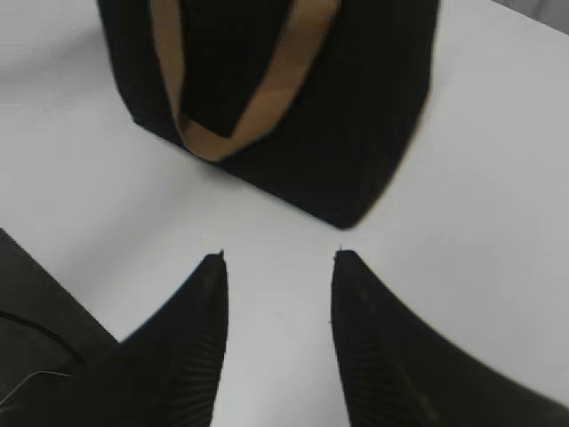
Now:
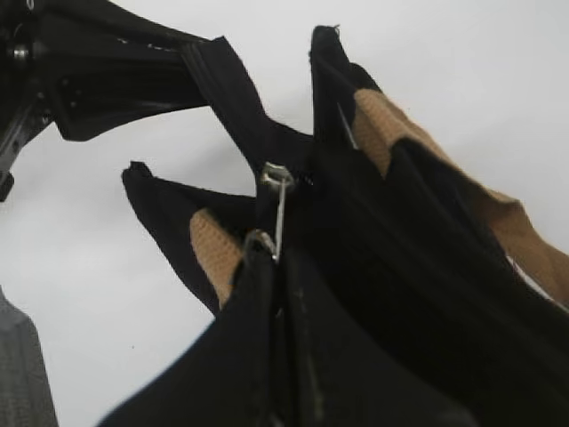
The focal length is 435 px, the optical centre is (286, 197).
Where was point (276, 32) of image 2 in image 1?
out of view
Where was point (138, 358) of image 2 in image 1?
[93, 180]
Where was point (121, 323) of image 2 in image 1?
[70, 163]
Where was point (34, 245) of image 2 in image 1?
out of view
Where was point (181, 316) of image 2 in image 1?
[123, 147]
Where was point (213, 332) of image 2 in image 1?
on the gripper
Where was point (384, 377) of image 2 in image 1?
on the gripper
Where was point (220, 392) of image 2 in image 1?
on the gripper
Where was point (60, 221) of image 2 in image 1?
out of view
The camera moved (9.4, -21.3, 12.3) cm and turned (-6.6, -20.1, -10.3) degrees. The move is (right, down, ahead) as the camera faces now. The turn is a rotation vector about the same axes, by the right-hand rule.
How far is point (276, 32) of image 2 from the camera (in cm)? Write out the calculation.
In image 1: out of view, so can't triangulate
Estimated depth ≈ 44.2 cm
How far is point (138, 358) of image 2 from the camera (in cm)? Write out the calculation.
In image 1: (93, 180)
Lens distortion: small
Without the rotation = (93, 180) rotated by (6.6, 20.1, 10.3) degrees = (265, 114)
Disparity in y = 114 − 358 = -244 px
Pixels from centre = 114 − 197 = -83 px
Depth = (focal length × move down − pixels from centre × move ahead) / disparity = (435 × (-21.3) − (-83) × 12.3) / (-244) = (-9265.5 − (-1020.9)) / (-244) = -8244.6 / (-244) = 33.8 cm
